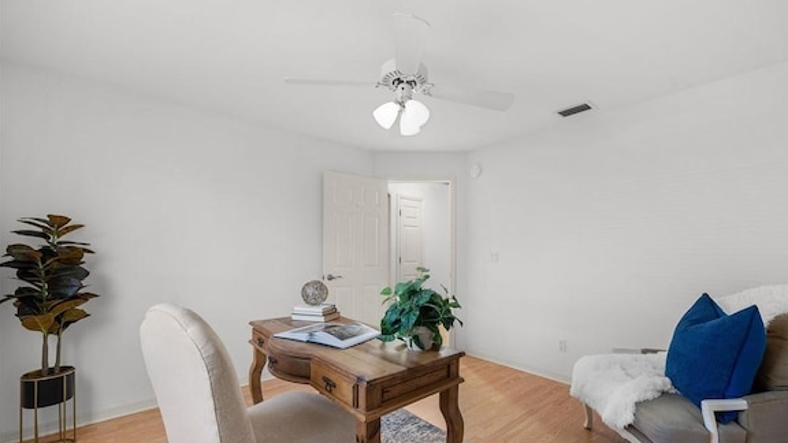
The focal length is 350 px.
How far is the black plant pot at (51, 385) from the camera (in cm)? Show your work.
Edges: (19, 392), (75, 383)
Physical size ≈ 33.8 cm
Apparent size = √((75 − 19)² + (392 − 383)²) = 57 px
Distance from the camera = focal length × physical size / apparent size = 350 × 33.8 / 57 = 207.5 cm
